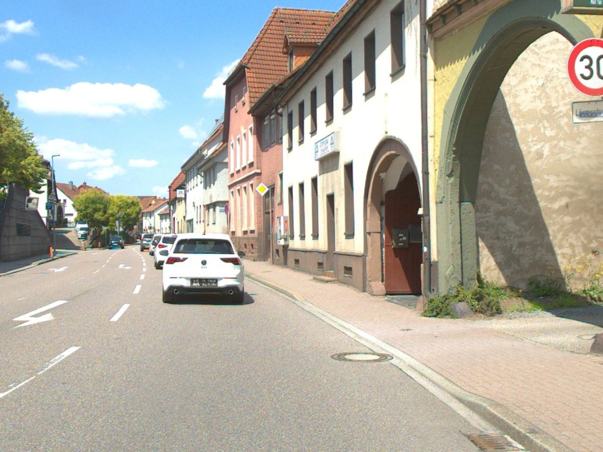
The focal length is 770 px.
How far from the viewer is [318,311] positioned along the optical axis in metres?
14.9

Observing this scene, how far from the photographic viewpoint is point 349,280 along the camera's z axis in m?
19.5

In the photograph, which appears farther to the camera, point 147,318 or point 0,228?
point 0,228

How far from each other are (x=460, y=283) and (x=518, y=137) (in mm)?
2754

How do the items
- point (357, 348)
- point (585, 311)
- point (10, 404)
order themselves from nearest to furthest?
point (10, 404), point (357, 348), point (585, 311)

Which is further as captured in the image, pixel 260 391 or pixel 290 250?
pixel 290 250

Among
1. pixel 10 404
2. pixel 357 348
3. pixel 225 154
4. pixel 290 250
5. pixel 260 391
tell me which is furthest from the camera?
pixel 225 154

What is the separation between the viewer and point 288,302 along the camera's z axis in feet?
54.9

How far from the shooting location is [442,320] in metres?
12.4

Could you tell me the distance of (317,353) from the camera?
9.76 metres

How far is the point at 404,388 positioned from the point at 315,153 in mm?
16631

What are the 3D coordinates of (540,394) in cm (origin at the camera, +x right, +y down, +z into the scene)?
(209, 140, 681)

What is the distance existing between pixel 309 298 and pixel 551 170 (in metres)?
6.10

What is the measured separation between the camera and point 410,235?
17912 millimetres

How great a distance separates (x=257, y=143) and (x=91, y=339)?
26698 millimetres

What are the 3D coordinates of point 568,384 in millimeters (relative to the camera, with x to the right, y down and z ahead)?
(2496, 1409, 7292)

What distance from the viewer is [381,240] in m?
17.9

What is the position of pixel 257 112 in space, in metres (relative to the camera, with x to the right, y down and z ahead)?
(-2.03, -4.99, 35.76)

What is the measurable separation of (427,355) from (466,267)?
4.10 m

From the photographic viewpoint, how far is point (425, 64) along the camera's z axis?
13572 millimetres

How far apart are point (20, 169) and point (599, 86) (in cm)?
4956

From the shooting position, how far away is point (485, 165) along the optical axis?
13674 mm

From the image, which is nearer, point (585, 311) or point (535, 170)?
point (585, 311)
